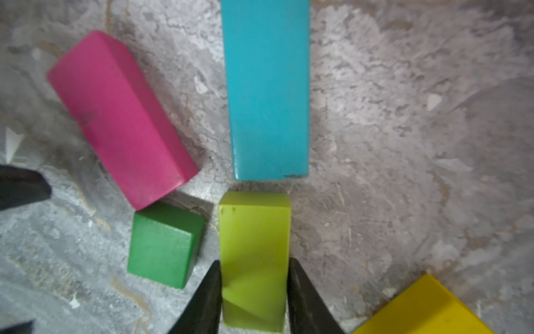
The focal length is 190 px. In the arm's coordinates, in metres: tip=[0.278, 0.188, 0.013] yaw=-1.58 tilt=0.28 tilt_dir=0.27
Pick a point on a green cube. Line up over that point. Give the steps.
Green cube: pixel (162, 246)
Spot straight below the gripper: (258, 271)
Error right in the picture ≈ -0.042 m
Error up in the picture ≈ 0.019 m
Picture right, in the arm's axes = (cos(yaw), sin(yaw)) = (cos(-1.58), sin(-1.58)) = (-0.009, -1.000)
Picture up, in the arm's axes = (-sin(yaw), cos(yaw)) = (1.000, -0.009)
Move = error right × picture right + error up × picture up = -0.042 × (-0.009, -1.000) + 0.019 × (1.000, -0.009) = (0.019, 0.042) m
Target = tip + move = (0.278, 0.188) + (0.019, 0.042) = (0.297, 0.230) m
Length of the move = √(0.019² + 0.042²) = 0.046 m
Lined up already (within 0.02 m)? 0.046 ≥ 0.02, so no
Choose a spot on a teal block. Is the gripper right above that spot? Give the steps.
Teal block: pixel (269, 86)
Spot straight below the gripper: (258, 271)
Error right in the picture ≈ 0.004 m
Error up in the picture ≈ 0.081 m
Picture right, in the arm's axes = (cos(yaw), sin(yaw)) = (cos(-1.58), sin(-1.58)) = (-0.009, -1.000)
Picture up, in the arm's axes = (-sin(yaw), cos(yaw)) = (1.000, -0.009)
Move = error right × picture right + error up × picture up = 0.004 × (-0.009, -1.000) + 0.081 × (1.000, -0.009) = (0.081, -0.005) m
Target = tip + move = (0.278, 0.188) + (0.081, -0.005) = (0.359, 0.183) m
Length of the move = √(0.081² + (-0.005)²) = 0.081 m
Lined up (within 0.02 m)? 0.081 ≥ 0.02, so no
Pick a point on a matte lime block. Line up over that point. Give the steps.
Matte lime block: pixel (254, 228)
Spot straight below the gripper: (258, 271)
Error right in the picture ≈ 0.000 m
Error up in the picture ≈ 0.031 m
Picture right, in the arm's axes = (cos(yaw), sin(yaw)) = (cos(-1.58), sin(-1.58)) = (-0.009, -1.000)
Picture up, in the arm's axes = (-sin(yaw), cos(yaw)) = (1.000, -0.009)
Move = error right × picture right + error up × picture up = 0.000 × (-0.009, -1.000) + 0.031 × (1.000, -0.009) = (0.031, 0.000) m
Target = tip + move = (0.278, 0.188) + (0.031, 0.000) = (0.309, 0.188) m
Length of the move = √(0.031² + 0.000²) = 0.031 m
Lined up already (within 0.02 m)? 0.031 ≥ 0.02, so no
